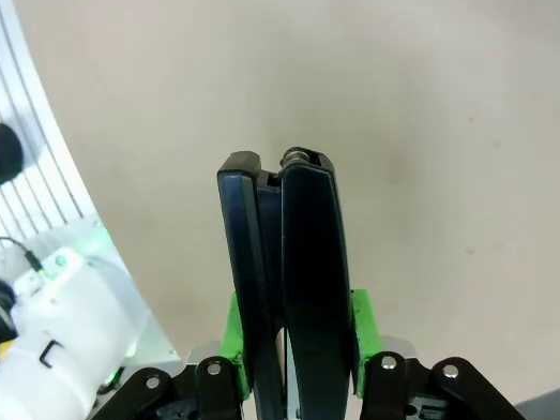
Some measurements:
the spot at pixel (x=359, y=255) or the stapler @ (x=293, y=278) nearer camera: The stapler @ (x=293, y=278)
distance between the spot at pixel (x=32, y=353) and the spot at pixel (x=276, y=226): 37 cm
the spot at pixel (x=276, y=226) z-depth: 11 cm
measured depth of the spot at pixel (x=458, y=54): 21 cm
